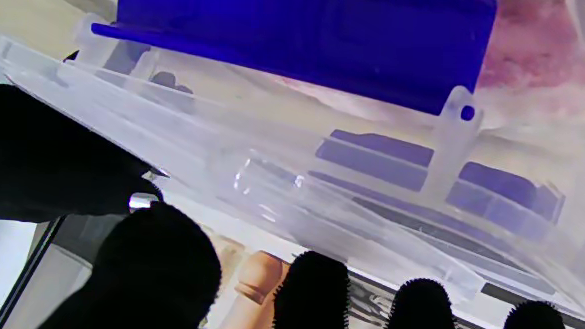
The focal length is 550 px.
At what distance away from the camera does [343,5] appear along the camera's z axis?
142mm

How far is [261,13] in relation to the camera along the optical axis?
15.9 cm

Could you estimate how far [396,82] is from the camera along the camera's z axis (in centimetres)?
13.1

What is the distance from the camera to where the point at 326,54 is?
0.470 ft

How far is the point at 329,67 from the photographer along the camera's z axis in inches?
5.58

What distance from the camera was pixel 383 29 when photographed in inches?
5.28

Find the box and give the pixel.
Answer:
(406, 183)
